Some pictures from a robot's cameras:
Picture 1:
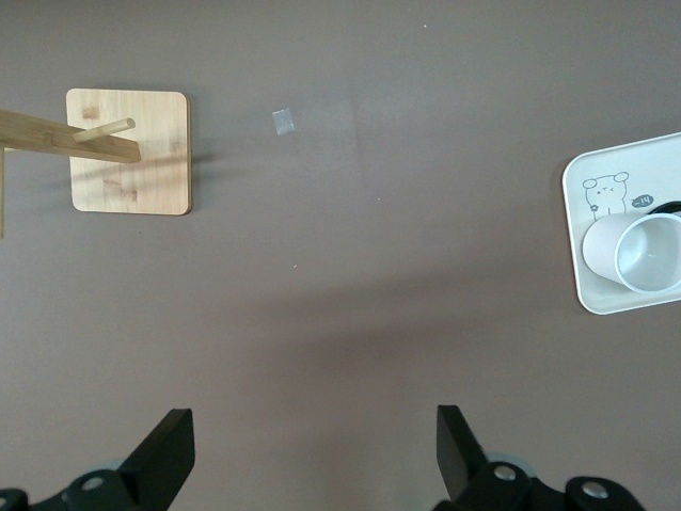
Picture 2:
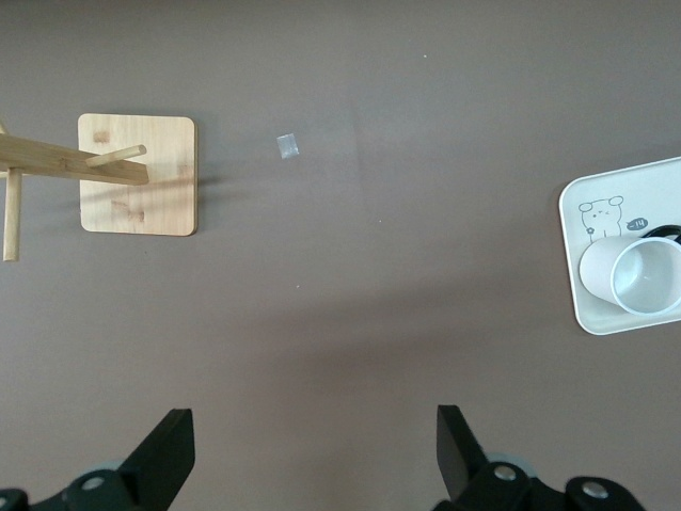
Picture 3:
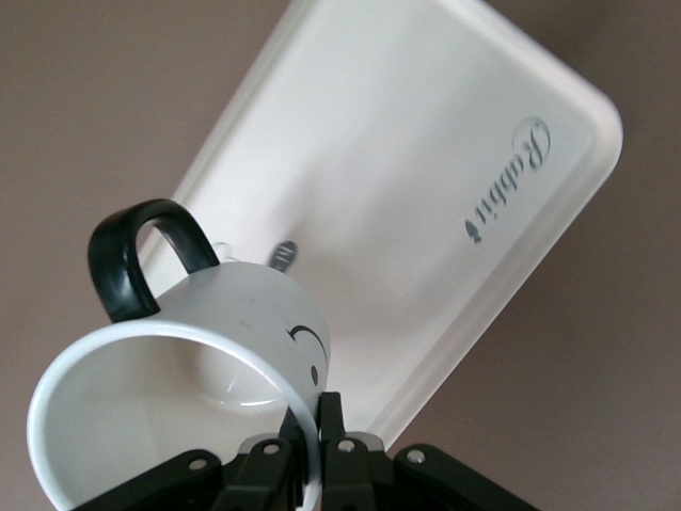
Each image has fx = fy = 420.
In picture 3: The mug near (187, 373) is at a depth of 200 millimetres.
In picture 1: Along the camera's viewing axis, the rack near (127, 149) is 525 millimetres out.
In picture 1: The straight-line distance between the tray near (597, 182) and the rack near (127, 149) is 608 millimetres.
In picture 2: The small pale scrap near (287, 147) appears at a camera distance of 560 millimetres.
